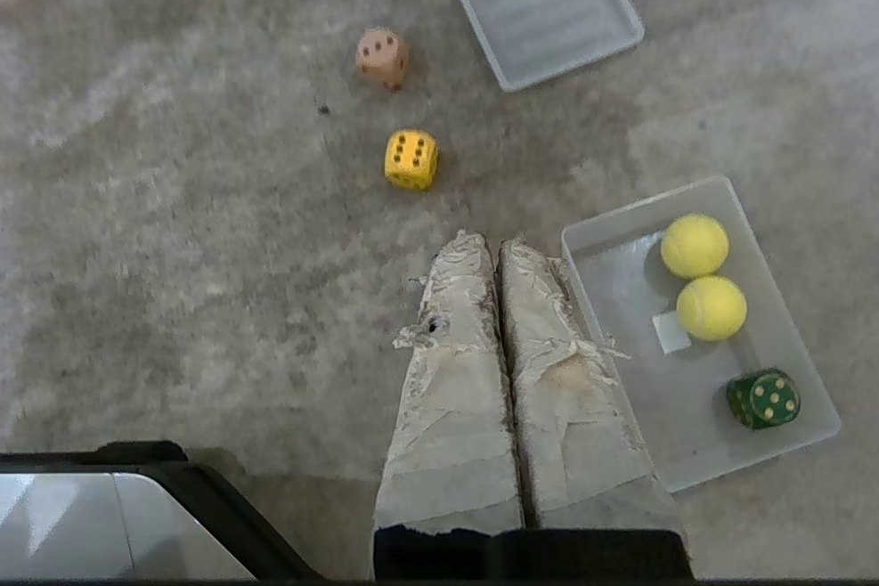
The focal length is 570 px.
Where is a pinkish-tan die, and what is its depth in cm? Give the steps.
Pixel: (384, 51)
Edge pixels: (358, 44), (406, 69)
Span in pixels = √((406 − 358)² + (69 − 44)²) = 54 px
Actual span ≈ 6.1 cm
Distance = focal length × actual span / span in pixels = 570 × 6.1 / 54 = 64.4 cm
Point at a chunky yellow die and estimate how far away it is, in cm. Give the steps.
Pixel: (411, 147)
Edge pixels: (405, 187), (416, 130)
Span in pixels = √((416 − 405)² + (187 − 130)²) = 58 px
Actual span ≈ 6.3 cm
Distance = focal length × actual span / span in pixels = 570 × 6.3 / 58 = 61.9 cm
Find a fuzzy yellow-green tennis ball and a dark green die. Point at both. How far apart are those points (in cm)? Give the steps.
Fuzzy yellow-green tennis ball: pixel (696, 245), depth ≈ 57.9 cm
Dark green die: pixel (764, 401), depth ≈ 55.4 cm
Gap in the image plane ≈ 16.3 cm
Depth gap = 57.9 − 55.4 = 2.5 cm
Distance = √(gap in the image plane² + depth gap²) = √(16.3² + 2.5²) = 16.5 cm
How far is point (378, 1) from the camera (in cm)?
72.2
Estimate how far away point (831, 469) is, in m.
0.586
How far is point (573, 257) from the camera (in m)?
0.643
